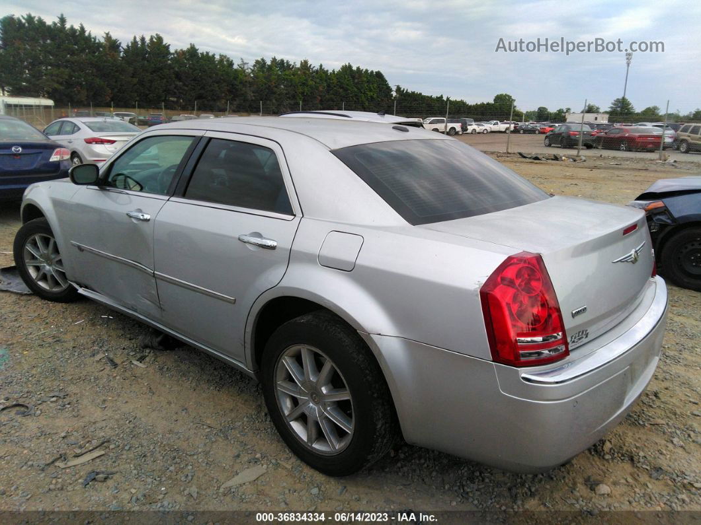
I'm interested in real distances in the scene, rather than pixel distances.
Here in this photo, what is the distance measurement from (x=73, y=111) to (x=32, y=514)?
46.4 m

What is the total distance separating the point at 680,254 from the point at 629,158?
18352 millimetres

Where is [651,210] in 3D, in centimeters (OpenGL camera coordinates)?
(300, 52, -506)

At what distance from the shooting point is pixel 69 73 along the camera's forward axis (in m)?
59.7

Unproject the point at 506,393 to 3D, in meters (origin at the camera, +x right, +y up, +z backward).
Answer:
(0.55, -0.46, -1.79)

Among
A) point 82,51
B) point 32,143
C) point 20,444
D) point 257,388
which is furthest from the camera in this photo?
point 82,51

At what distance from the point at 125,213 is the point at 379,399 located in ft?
6.97

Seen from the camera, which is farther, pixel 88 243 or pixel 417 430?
pixel 88 243

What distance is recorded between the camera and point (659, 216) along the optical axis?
5.02 meters

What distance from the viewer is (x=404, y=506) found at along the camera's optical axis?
2231mm

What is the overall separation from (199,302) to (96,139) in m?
10.1

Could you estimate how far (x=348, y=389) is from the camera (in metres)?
2.16

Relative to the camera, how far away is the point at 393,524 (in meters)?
2.15

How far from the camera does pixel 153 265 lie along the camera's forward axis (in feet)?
10.0

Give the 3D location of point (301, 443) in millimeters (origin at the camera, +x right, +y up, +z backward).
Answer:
(-238, -874, -2451)

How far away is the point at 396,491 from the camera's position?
91.5 inches

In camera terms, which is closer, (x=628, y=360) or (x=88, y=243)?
(x=628, y=360)

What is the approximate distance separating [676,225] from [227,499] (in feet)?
15.7

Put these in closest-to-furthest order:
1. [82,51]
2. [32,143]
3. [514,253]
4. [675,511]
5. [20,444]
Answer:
1. [514,253]
2. [675,511]
3. [20,444]
4. [32,143]
5. [82,51]

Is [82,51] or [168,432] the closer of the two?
[168,432]

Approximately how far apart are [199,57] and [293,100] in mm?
19055

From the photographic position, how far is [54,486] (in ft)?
7.61

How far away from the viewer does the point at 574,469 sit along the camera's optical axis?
8.06 feet
